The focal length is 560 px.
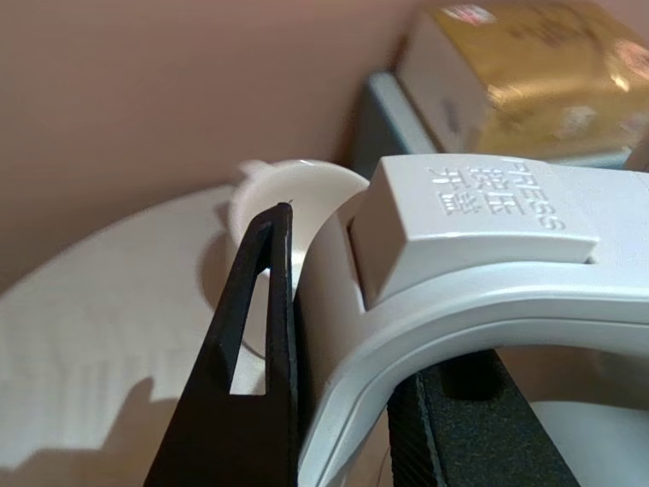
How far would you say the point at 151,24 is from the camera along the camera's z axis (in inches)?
13.07

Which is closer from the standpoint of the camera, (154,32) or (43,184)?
(154,32)

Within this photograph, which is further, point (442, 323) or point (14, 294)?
point (14, 294)

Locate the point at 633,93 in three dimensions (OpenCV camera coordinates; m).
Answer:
(0.185, -0.090, 0.348)

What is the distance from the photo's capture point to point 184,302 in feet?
1.28

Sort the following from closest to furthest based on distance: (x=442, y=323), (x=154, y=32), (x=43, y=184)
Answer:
1. (x=442, y=323)
2. (x=154, y=32)
3. (x=43, y=184)

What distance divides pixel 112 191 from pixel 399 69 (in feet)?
0.77

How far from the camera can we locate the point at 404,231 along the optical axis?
0.321 ft

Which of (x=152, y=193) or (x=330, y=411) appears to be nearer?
(x=330, y=411)

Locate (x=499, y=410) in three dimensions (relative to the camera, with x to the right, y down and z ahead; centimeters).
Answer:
(2.9, 2.8, 9.4)

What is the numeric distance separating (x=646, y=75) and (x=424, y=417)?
13.11 inches

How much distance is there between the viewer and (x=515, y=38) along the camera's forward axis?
344mm

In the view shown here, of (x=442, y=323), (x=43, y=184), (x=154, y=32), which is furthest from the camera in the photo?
(x=43, y=184)

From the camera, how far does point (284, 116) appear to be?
42.6cm

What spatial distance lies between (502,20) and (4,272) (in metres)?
0.42

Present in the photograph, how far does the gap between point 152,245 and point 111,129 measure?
0.297 ft

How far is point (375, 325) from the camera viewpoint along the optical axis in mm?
99

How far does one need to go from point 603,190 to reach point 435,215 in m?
0.04

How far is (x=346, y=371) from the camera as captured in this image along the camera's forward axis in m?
0.10

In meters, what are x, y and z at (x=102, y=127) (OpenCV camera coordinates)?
(-0.152, -0.079, 0.378)

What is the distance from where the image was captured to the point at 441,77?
357mm

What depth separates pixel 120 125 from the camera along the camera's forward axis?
0.38m

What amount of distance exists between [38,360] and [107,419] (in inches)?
2.45
